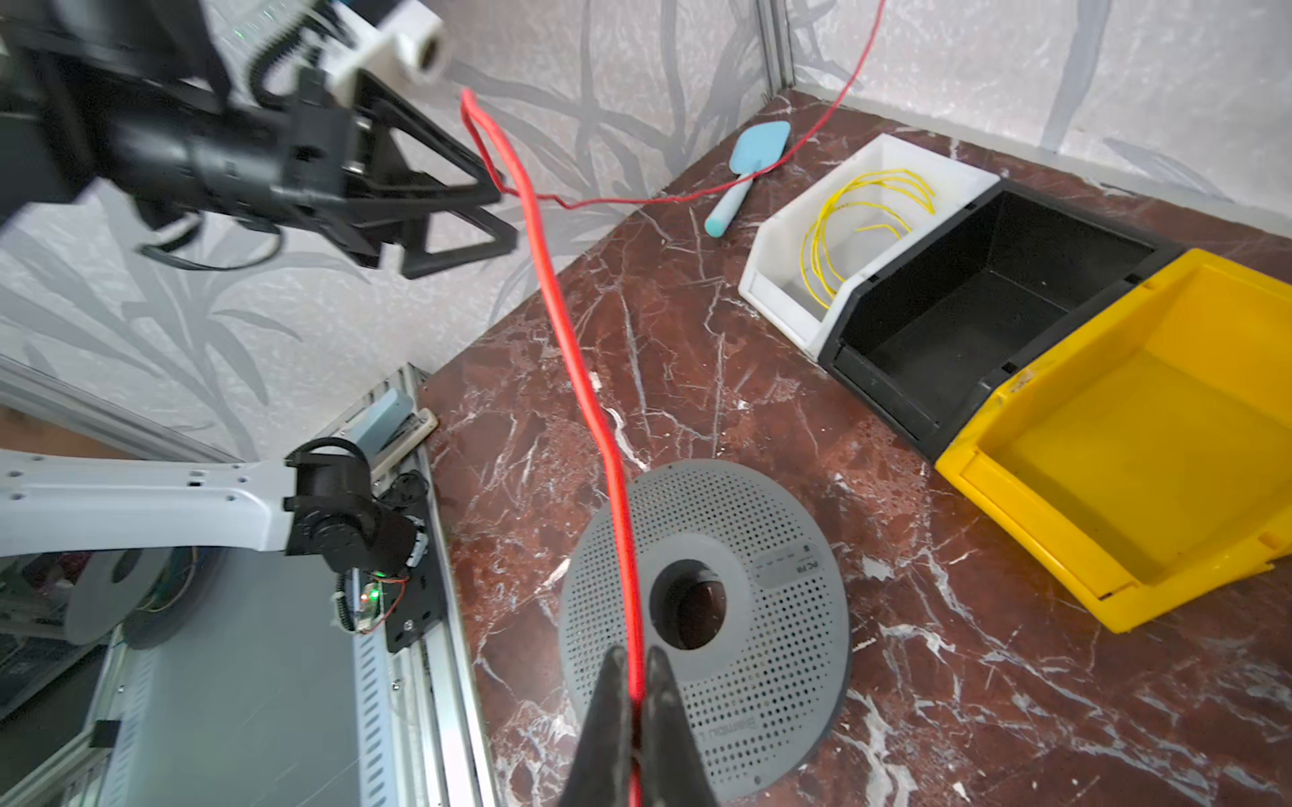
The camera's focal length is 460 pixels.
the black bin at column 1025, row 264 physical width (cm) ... 12
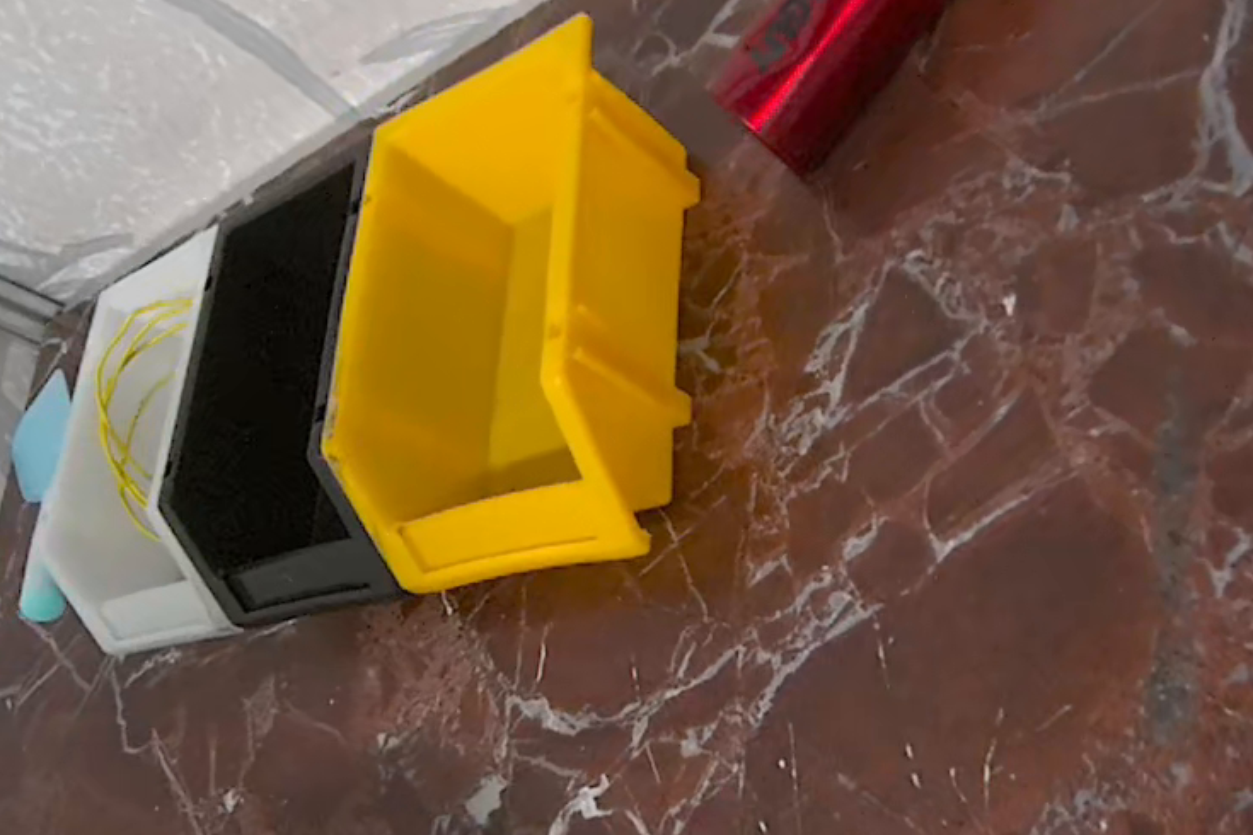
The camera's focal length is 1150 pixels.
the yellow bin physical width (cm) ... 13
